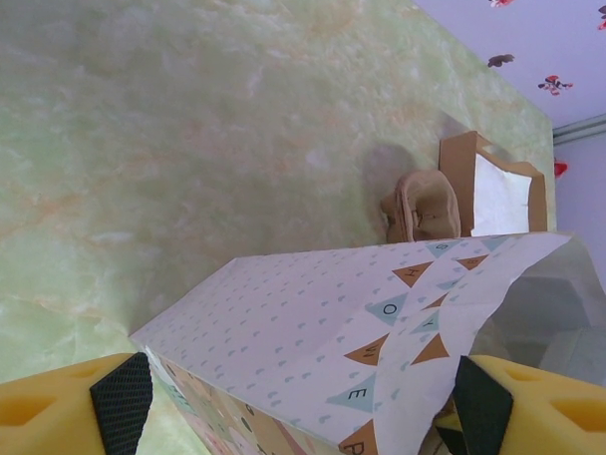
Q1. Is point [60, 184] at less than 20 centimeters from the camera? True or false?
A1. false

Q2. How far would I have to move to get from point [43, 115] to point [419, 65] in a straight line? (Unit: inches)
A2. 19.2 inches

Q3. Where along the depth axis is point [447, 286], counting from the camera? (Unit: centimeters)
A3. 14.3 centimeters

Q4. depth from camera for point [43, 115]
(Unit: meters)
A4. 0.278 meters

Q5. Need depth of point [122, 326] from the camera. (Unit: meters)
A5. 0.293 meters

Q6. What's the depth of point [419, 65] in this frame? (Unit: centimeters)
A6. 57.1 centimeters

